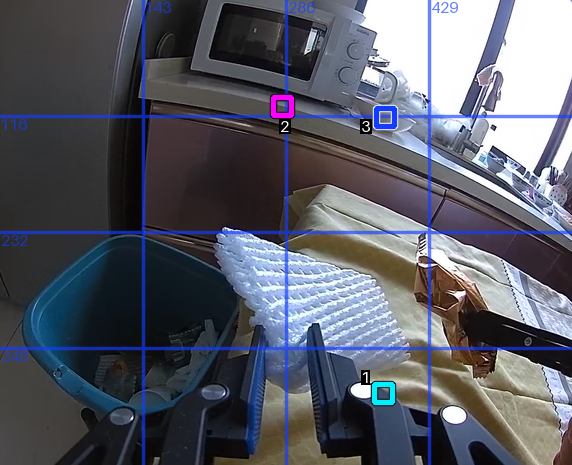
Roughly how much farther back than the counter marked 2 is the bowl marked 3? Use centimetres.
Roughly 15.0cm.
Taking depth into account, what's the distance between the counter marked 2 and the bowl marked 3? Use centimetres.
30.9cm
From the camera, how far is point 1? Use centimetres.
Approximately 7.4cm.
